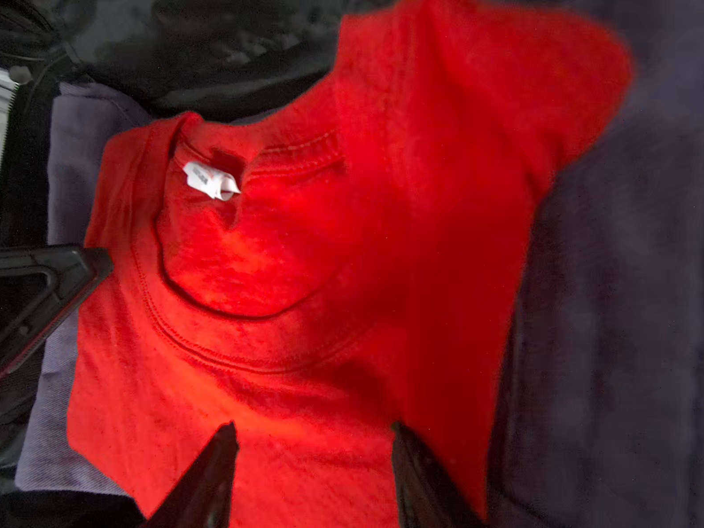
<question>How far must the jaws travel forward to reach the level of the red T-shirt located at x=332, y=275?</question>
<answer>The red T-shirt located at x=332, y=275 lies ahead of the gripper tips, along the gripper axis, by 29 mm.</answer>
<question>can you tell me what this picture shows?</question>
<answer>a red t-shirt with a white tag at the neck lies on top of some dark purplish-grey cloth, with dark gripper tips at the edge of the view.</answer>
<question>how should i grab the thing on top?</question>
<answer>pinch a fold and lift gently</answer>
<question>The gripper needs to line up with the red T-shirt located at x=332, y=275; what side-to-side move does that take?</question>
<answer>The off-center distance of the red T-shirt located at x=332, y=275 from the gripper centerline is 9 mm right.</answer>
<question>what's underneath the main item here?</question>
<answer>dark purplish-grey fabric</answer>
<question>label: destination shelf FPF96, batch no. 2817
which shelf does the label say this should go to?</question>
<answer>it should go to shelf FPF96.</answer>
